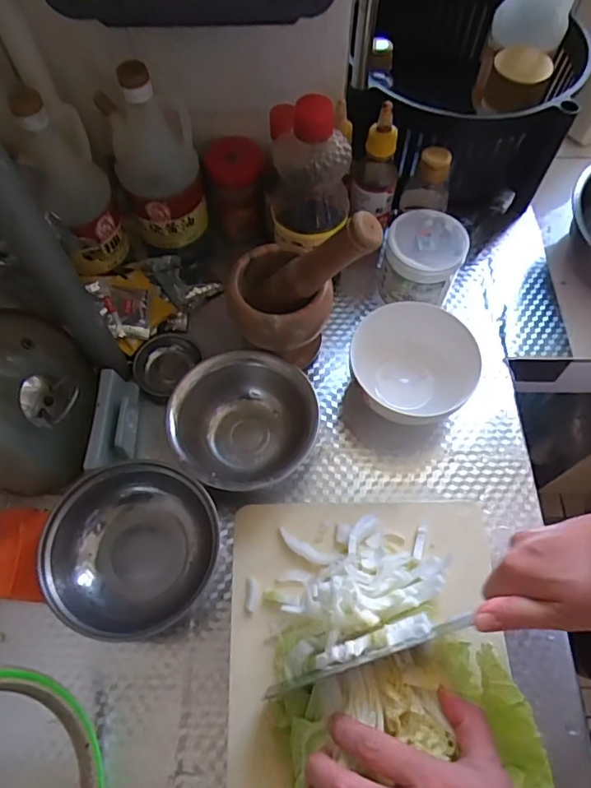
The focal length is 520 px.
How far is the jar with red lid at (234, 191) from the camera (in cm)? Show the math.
Edge pixels: (234, 136), (234, 246)
Actual span ≈ 13.6 cm
Span in pixels = 246 − 136 = 110 px
Distance = focal length × actual span / span in pixels = 520 × 13.6 / 110 = 64.3 cm
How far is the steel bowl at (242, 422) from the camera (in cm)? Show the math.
Edge pixels: (165, 422), (319, 422)
Actual span ≈ 15.2 cm
Span in pixels = 319 − 165 = 154 px
Distance = focal length × actual span / span in pixels = 520 × 15.2 / 154 = 51.3 cm
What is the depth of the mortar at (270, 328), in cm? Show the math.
Edge pixels: (227, 279), (326, 322)
Actual span ≈ 11.2 cm
Span in pixels = √((326 − 227)² + (322 − 279)²) = 108 px
Distance = focal length × actual span / span in pixels = 520 × 11.2 / 108 = 53.9 cm
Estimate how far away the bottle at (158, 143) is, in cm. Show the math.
Edge pixels: (132, 59), (176, 250)
Actual span ≈ 20.2 cm
Span in pixels = √((176 − 132)² + (250 − 59)²) = 196 px
Distance = focal length × actual span / span in pixels = 520 × 20.2 / 196 = 53.6 cm
